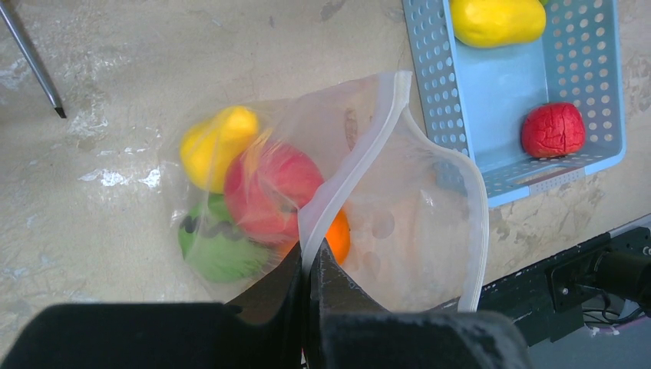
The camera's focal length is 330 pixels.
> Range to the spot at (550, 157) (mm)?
408
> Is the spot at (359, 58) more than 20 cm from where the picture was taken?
Yes
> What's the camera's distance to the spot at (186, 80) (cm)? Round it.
32
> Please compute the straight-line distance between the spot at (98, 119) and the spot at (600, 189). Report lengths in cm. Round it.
65
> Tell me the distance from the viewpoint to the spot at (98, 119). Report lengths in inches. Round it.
12
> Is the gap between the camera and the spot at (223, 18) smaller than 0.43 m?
Yes
